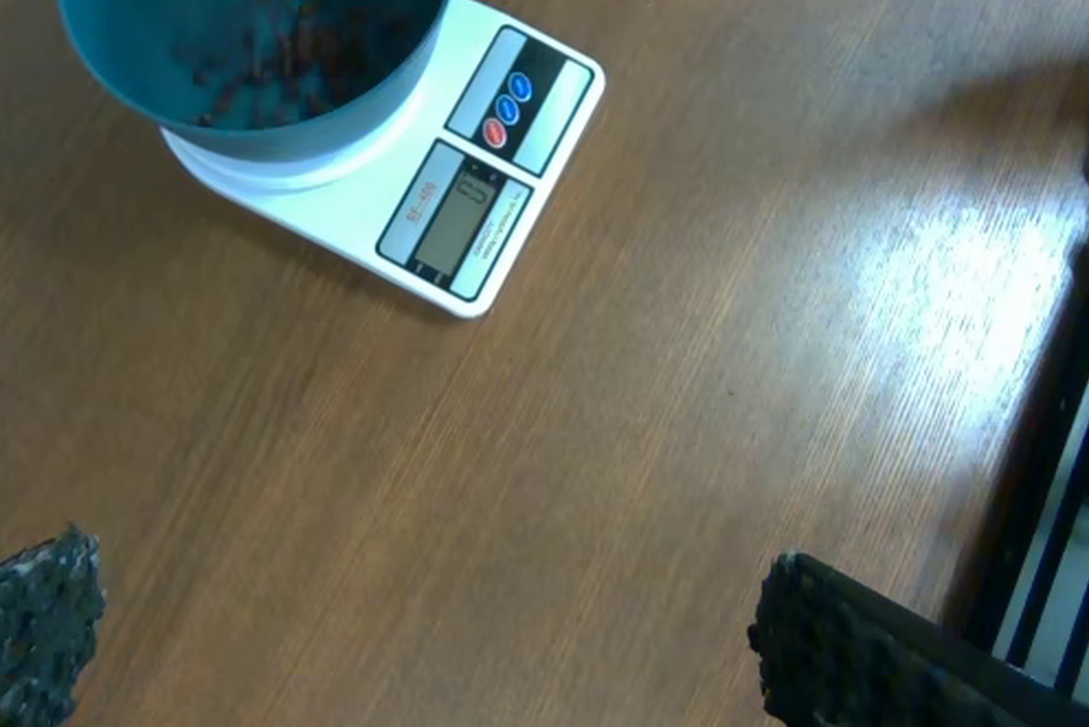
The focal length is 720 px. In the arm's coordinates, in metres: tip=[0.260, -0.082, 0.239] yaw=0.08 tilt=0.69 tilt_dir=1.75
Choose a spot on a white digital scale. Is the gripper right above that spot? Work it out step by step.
White digital scale: at (422, 200)
Going straight down, the gripper lands at: (479, 524)
Error right in the picture ≈ -0.027 m
Error up in the picture ≈ 0.156 m
Picture right, in the arm's axes = (cos(yaw), sin(yaw)) = (cos(0.08), sin(0.08)) = (0.997, 0.080)
Picture up, in the arm's axes = (-sin(yaw), cos(yaw)) = (-0.080, 0.997)
Move = error right · picture right + error up · picture up = -0.027 · (0.997, 0.080) + 0.156 · (-0.080, 0.997) = (-0.039, 0.153) m
New position = tip + move = (0.260, -0.082) + (-0.039, 0.153) = (0.221, 0.071) m
Length of the move = √((-0.039)² + 0.153²) = 0.158 m
Lined up (within 0.02 m)? 0.158 ≥ 0.02, so no
